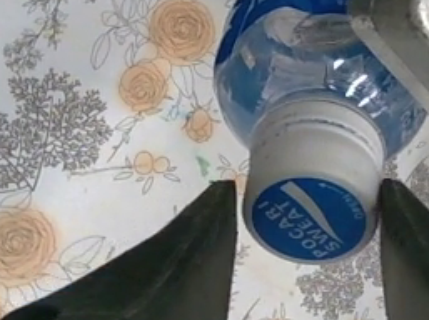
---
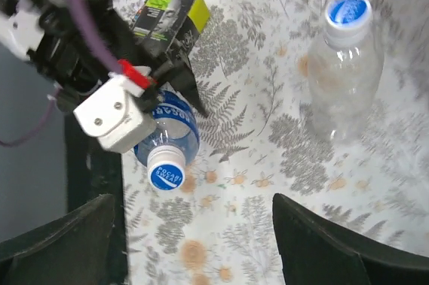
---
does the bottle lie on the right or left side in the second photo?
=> right
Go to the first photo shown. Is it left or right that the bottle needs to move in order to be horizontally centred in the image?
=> left
